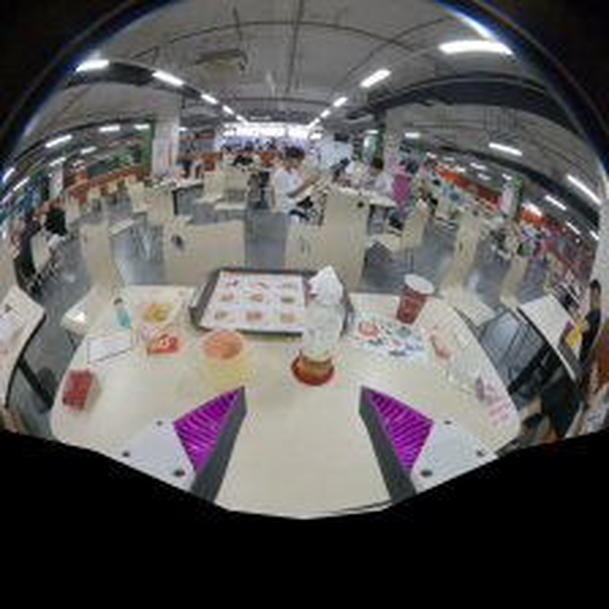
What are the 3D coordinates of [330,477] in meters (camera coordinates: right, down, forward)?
(0.041, 0.280, 0.306)

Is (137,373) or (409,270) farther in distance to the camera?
(409,270)

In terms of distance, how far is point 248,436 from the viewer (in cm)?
35.4

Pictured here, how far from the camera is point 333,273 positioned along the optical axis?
75.7 centimetres

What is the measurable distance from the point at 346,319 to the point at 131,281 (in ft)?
8.412

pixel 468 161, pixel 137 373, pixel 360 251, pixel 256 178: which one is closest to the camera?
pixel 137 373

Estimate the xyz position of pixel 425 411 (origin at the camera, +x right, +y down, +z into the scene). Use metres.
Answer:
(0.256, 0.229, 0.418)

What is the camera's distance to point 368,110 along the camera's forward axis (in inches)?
201.57

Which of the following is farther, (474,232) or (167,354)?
(474,232)

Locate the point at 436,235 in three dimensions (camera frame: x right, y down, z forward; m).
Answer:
(3.047, -1.587, 4.744)

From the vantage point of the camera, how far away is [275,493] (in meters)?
0.275

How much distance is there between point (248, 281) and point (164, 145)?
6.929 meters

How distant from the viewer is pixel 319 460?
33.1 centimetres

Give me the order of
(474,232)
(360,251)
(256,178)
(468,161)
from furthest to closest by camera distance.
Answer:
(468,161)
(256,178)
(474,232)
(360,251)

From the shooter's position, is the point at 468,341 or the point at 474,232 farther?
the point at 474,232

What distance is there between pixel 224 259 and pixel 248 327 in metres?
0.449

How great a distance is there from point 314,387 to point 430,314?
490 millimetres

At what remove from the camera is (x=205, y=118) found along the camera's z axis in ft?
17.128

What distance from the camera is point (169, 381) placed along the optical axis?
41.3 centimetres

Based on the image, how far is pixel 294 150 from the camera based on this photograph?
86.50 inches

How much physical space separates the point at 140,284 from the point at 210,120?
22.212 feet

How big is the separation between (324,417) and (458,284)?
1.665 m

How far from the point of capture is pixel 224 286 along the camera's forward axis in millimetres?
697
